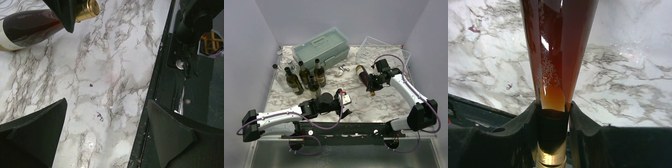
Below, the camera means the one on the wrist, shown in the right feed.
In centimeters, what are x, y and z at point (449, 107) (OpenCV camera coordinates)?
(-36.1, 7.3, 43.7)

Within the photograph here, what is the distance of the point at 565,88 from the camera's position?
0.350ft

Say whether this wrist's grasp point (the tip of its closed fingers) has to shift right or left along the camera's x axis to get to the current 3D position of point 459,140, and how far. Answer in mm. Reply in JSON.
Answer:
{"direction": "left", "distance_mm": 19}

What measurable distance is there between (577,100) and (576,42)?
0.664ft

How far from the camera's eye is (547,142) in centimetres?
12.5

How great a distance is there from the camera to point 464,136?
0.108 feet

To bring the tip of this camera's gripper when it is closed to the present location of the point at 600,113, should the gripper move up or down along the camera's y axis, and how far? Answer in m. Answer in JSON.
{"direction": "down", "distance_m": 0.039}

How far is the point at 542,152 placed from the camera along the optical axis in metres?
0.131

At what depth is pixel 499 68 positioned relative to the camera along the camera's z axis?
0.976 ft

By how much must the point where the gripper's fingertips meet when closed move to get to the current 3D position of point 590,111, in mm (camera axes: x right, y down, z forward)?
(66, 37, 139)

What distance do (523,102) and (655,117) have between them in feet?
0.911

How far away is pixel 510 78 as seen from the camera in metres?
0.304

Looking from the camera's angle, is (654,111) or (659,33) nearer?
(659,33)

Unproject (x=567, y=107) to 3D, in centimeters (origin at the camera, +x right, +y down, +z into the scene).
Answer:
(0.6, 2.0, 11.9)

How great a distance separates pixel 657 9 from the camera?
0.170m

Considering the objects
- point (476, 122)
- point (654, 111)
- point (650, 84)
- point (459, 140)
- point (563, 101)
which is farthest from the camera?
point (476, 122)

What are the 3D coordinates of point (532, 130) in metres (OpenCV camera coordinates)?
(-0.017, 0.027, 0.082)

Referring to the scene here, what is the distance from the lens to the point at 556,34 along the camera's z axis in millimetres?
84

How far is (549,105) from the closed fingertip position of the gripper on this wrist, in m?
0.037

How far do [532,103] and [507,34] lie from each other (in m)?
0.178

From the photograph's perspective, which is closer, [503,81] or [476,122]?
[503,81]

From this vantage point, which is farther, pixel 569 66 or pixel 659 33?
pixel 659 33

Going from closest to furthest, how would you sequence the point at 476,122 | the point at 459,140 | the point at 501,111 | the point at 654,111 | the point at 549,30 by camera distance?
the point at 459,140
the point at 549,30
the point at 654,111
the point at 501,111
the point at 476,122

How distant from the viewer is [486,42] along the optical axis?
0.272 metres

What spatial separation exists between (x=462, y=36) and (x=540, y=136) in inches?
11.46

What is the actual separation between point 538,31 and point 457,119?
0.546 m

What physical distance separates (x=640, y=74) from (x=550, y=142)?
0.179 meters
